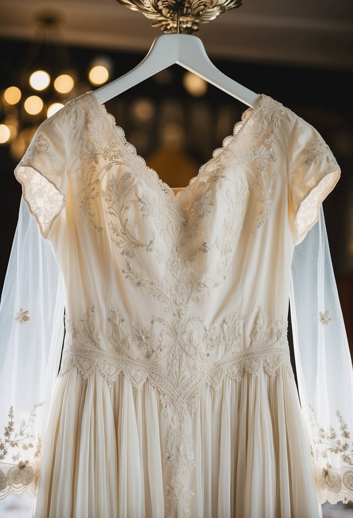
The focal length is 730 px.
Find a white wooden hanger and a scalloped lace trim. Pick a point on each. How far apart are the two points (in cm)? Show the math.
White wooden hanger: at (182, 57), depth ≈ 133.4 cm
Scalloped lace trim: at (160, 383), depth ≈ 125.7 cm
Difference in the image plane ≈ 58.6 cm
Depth difference = 133.4 − 125.7 = 7.7 cm
Straight-line distance = √(difference in the image plane² + depth difference²) = √(58.6² + 7.7²) = 59.1 cm
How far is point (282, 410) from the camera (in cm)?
125.9
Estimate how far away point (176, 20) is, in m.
1.426
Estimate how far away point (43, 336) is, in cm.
129.5
